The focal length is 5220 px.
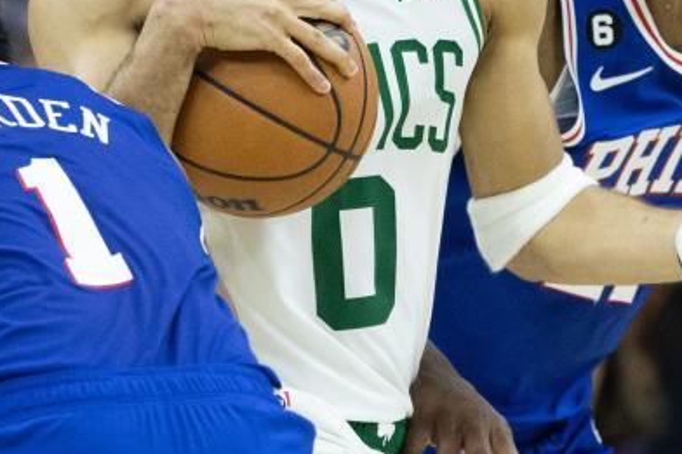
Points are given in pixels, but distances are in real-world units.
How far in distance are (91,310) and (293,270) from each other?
184 cm

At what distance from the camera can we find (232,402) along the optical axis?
8181 millimetres

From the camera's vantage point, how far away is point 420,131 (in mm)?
10046

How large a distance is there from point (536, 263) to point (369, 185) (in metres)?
0.58

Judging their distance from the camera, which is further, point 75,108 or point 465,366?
point 465,366

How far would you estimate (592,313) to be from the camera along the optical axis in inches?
444

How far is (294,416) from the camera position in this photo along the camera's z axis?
8.45 m

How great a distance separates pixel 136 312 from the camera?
8.15m

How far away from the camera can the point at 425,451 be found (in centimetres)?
1113

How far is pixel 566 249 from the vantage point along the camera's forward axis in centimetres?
1026

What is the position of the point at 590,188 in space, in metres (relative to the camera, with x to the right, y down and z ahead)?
(0.49, -0.08, 10.34)

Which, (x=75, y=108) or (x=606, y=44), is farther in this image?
(x=606, y=44)

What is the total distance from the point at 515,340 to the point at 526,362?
0.21ft

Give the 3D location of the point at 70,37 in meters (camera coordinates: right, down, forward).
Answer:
(-0.51, -0.36, 9.91)

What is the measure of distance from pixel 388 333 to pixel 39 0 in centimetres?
93

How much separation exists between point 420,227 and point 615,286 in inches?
34.0

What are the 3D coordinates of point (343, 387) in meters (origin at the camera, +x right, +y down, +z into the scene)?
(0.00, 0.30, 9.85)

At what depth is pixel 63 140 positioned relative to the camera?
8.42 metres

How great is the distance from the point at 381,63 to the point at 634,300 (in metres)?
1.62

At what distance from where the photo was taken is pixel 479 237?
1052cm
